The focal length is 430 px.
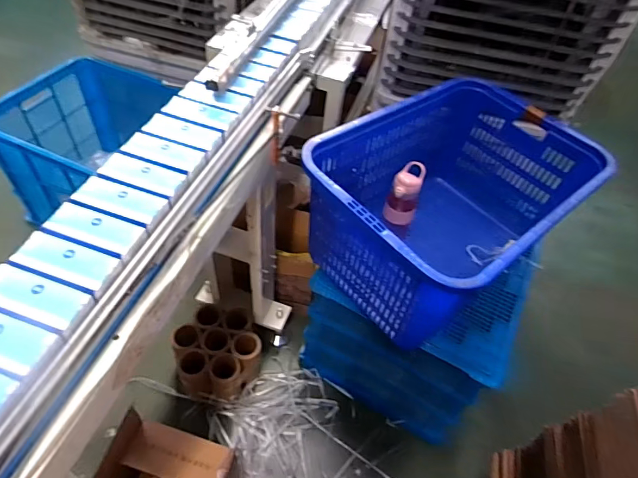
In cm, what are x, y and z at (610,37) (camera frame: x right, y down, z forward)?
(83.0, -57.4, 123.3)

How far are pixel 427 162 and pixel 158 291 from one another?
3.601ft

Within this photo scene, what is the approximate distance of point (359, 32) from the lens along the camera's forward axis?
135.3cm

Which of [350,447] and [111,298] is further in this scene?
[350,447]

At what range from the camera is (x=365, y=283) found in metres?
1.087

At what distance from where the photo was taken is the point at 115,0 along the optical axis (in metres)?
1.673

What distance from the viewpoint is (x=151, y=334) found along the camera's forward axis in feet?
2.350

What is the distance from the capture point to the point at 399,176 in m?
1.123

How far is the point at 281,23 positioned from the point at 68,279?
0.881 m

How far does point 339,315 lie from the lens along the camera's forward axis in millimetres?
1291

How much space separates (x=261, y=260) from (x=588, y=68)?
114.2 centimetres

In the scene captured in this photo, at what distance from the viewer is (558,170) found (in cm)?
123.7

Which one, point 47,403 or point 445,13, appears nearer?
point 47,403

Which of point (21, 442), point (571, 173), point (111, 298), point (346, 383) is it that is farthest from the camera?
point (346, 383)

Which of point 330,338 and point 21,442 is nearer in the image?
point 21,442

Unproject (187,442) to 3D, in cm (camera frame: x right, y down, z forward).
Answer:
(-35.2, 54.5, 115.3)

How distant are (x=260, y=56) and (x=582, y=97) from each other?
1.022 meters

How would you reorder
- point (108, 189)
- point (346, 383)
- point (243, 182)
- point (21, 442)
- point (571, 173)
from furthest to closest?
point (346, 383) → point (571, 173) → point (243, 182) → point (108, 189) → point (21, 442)

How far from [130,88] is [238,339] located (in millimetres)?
1220

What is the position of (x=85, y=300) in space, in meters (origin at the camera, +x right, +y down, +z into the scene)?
(-0.316, 0.083, 0.584)

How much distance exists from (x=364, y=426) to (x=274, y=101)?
114.0cm

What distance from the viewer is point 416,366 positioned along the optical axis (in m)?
1.261

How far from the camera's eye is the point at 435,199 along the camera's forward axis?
1.569 m
